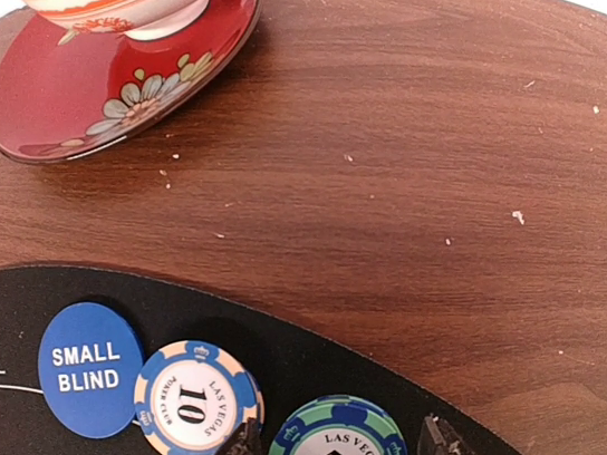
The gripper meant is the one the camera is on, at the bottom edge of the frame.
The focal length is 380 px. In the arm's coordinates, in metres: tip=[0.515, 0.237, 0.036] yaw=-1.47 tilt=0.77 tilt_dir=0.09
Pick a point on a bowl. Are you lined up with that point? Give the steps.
Bowl: pixel (142, 6)
Going straight down, the gripper lands at: (343, 438)
Gap right in the picture ≈ -0.071 m
Gap up in the picture ≈ 0.135 m
Picture right, in the arm's axes = (cos(yaw), sin(yaw)) = (cos(-1.47), sin(-1.47)) = (0.101, -0.995)
Picture up, in the arm's axes = (-sin(yaw), cos(yaw)) = (0.995, 0.101)
Move = gap right × picture right + gap up × picture up = -0.071 × (0.101, -0.995) + 0.135 × (0.995, 0.101) = (0.127, 0.084) m
Goal = tip + move = (0.515, 0.237) + (0.127, 0.084) = (0.642, 0.321) m
Distance to move = √(0.127² + 0.084²) = 0.152 m
Lined up (within 0.02 m)? 0.152 ≥ 0.02, so no
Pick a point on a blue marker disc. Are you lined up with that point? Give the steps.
Blue marker disc: pixel (89, 349)
Going straight down, the gripper lands at: (343, 438)
Gap right in the picture ≈ -0.087 m
Gap up in the picture ≈ 0.021 m
Picture right, in the arm's axes = (cos(yaw), sin(yaw)) = (cos(-1.47), sin(-1.47)) = (0.101, -0.995)
Picture up, in the arm's axes = (-sin(yaw), cos(yaw)) = (0.995, 0.101)
Move = gap right × picture right + gap up × picture up = -0.087 × (0.101, -0.995) + 0.021 × (0.995, 0.101) = (0.012, 0.089) m
Goal = tip + move = (0.515, 0.237) + (0.012, 0.089) = (0.527, 0.326) m
Distance to move = √(0.012² + 0.089²) = 0.090 m
Lined up (within 0.02 m)? 0.090 ≥ 0.02, so no
